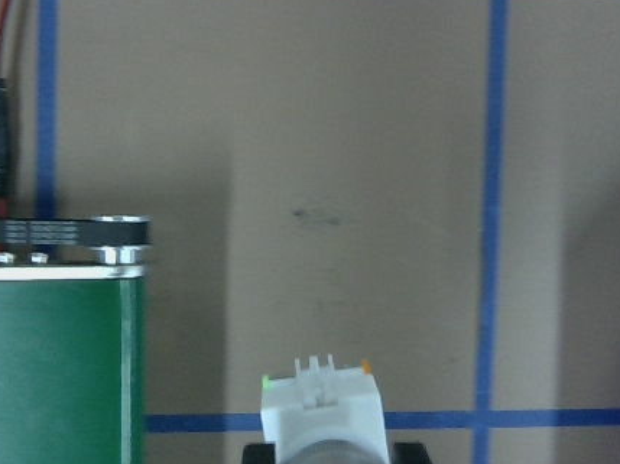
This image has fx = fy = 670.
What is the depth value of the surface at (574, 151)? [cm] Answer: Roughly 37.7 centimetres from the viewpoint.
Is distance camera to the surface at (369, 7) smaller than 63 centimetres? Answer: yep
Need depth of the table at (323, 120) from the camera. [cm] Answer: The depth is 36.0 centimetres.
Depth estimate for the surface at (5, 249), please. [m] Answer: Roughly 0.295 metres from the viewpoint.
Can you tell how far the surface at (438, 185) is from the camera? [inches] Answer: 14.5 inches from the camera.
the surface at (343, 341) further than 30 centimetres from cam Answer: yep
